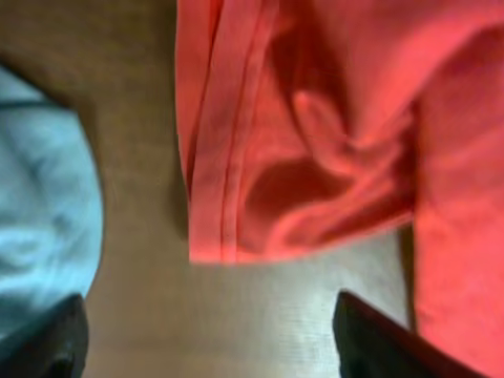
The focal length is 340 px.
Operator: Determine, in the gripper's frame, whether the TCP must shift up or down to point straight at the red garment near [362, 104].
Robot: Shift up.
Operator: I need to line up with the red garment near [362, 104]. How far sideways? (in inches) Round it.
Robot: My estimate is 2 inches right.
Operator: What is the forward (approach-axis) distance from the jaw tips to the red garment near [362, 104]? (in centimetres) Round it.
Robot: The red garment near [362, 104]: 4 centimetres.
